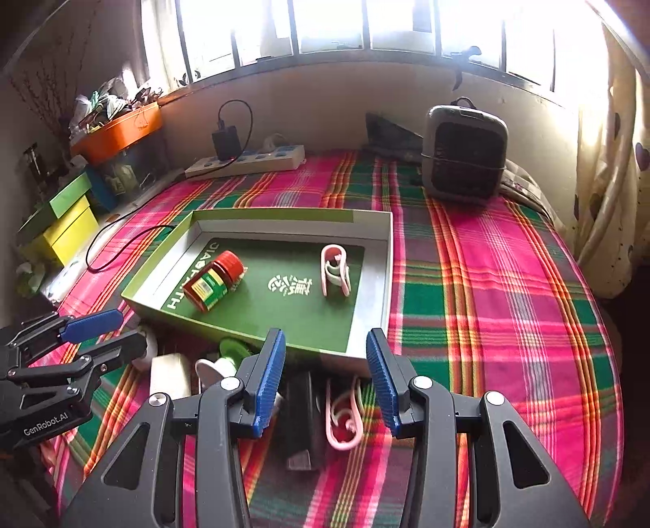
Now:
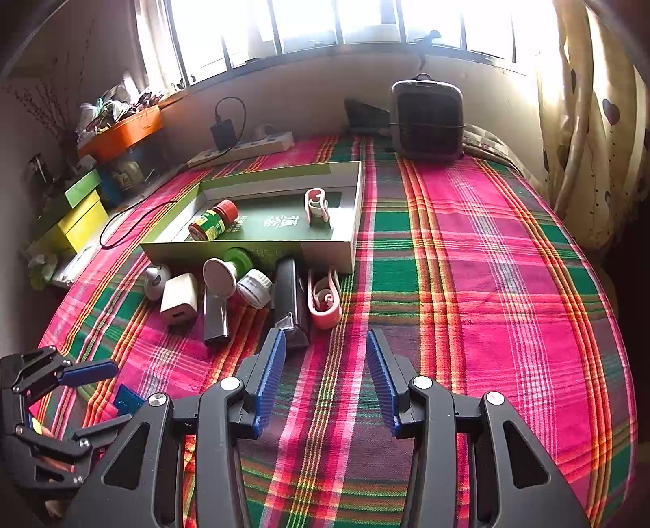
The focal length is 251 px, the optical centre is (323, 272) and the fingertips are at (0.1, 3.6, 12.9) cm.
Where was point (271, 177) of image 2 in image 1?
[281, 217]
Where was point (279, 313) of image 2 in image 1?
[293, 447]
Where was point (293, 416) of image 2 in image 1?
out of view
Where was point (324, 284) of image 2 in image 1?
[344, 402]
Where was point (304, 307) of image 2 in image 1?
[322, 433]
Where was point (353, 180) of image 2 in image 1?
[379, 234]
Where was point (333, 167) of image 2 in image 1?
[357, 215]
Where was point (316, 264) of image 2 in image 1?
[335, 374]
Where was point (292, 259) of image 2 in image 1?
[308, 372]
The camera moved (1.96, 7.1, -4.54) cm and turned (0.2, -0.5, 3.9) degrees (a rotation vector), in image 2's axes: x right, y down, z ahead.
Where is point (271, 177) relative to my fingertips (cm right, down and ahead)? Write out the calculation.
Same point in image 1: (281, 217)
Lens distortion: too large to triangulate
Depth by eye ≈ 30.9 cm
Right of the camera ≈ -6.8 cm
Down from the camera ≈ -12.6 cm
Offset = (right, down, depth) - fingertips = (-6.8, -12.6, 30.9) - (0.1, 3.6, 12.9) = (-6.9, -16.2, 18.0) cm
Would the fingertips close on that exact spot? no
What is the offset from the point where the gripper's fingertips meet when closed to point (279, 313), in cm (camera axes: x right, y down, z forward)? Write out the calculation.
Same point in image 1: (293, 447)
Lens distortion: too large to triangulate
Depth by eye ≈ 15.7 cm
Right of the camera = (x - centre x) · depth / focal length = (279 - 323) · 15.7 / 251 = -2.8 cm
Down from the camera = (y - centre y) · depth / focal length = (313 - 272) · 15.7 / 251 = 2.6 cm
Offset = (right, down, depth) - fingertips = (-2.8, 2.6, 15.7) - (0.1, 3.6, 12.9) = (-2.9, -1.0, 2.8) cm
Would the fingertips close on that exact spot? no
